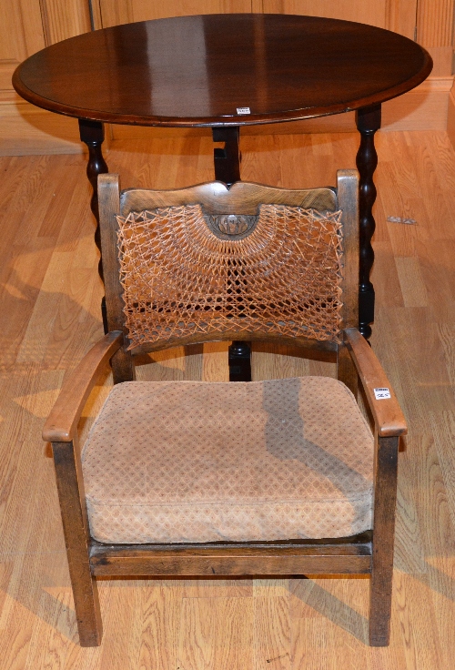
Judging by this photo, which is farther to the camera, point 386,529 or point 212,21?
point 212,21

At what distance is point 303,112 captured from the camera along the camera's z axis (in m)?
2.10

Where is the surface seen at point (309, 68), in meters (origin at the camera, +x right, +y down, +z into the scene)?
(0.21, -0.68, 2.36)

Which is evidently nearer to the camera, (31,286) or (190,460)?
(190,460)

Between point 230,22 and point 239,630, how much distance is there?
1.80 m

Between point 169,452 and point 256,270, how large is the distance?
46 centimetres

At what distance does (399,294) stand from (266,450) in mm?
1427

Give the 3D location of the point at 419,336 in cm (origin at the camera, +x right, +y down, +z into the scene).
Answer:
(59, 0, 281)

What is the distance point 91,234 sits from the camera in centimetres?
348

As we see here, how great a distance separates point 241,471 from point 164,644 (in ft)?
1.49

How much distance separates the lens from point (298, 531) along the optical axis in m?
1.67

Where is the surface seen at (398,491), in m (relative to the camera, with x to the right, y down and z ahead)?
(0.41, 0.38, 2.24)

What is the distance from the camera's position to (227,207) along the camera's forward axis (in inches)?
72.7

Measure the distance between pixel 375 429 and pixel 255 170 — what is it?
2.50 m

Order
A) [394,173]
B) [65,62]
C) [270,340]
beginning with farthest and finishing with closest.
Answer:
[394,173] → [65,62] → [270,340]

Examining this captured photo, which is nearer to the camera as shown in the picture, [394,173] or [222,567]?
[222,567]

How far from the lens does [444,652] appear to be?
182 centimetres

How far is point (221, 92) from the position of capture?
2.23 metres

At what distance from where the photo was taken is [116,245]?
6.06 feet

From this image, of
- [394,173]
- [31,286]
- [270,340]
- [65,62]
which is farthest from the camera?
[394,173]

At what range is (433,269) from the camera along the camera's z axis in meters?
3.13

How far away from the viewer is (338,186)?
1.79m

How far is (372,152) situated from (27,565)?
1396 mm
